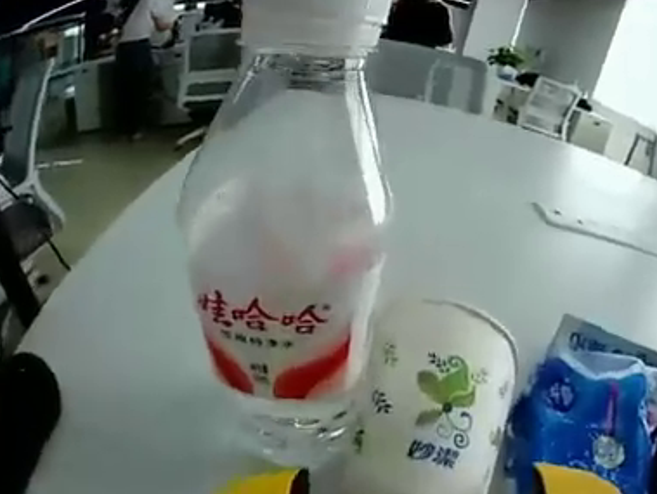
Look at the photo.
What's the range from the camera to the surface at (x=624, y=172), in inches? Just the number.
29.3
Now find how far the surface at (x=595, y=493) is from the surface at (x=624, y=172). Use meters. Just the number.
1.031
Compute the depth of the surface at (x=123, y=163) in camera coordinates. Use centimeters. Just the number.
245.5
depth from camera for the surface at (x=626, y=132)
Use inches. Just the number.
106.9
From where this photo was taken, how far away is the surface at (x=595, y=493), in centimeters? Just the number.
5.9
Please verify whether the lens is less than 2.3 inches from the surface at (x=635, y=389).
No
